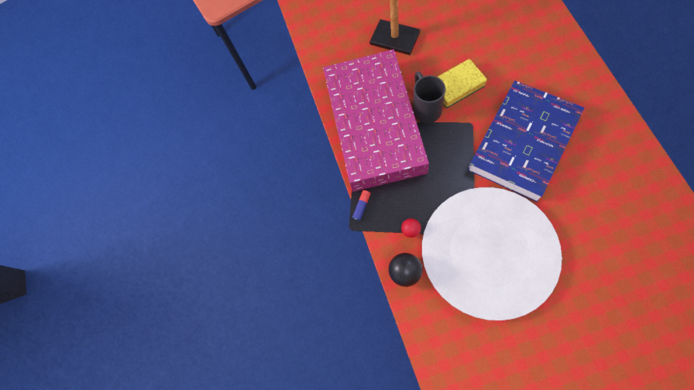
what is distance between the box @ x=375, y=121 and the battery @ x=361, y=205
Around 18.7 cm.

what is distance between the ball @ x=405, y=269 and the book @ x=526, y=140
Around 38.1 cm.

what is distance between pixel x=440, y=80 and pixel x=389, y=356
Around 105.8 cm.

what is distance between pixel x=660, y=255 and pixel x=482, y=80
Around 50.1 cm.

what is distance between pixel x=346, y=30 and pixel x=502, y=261
Around 68.0 cm.

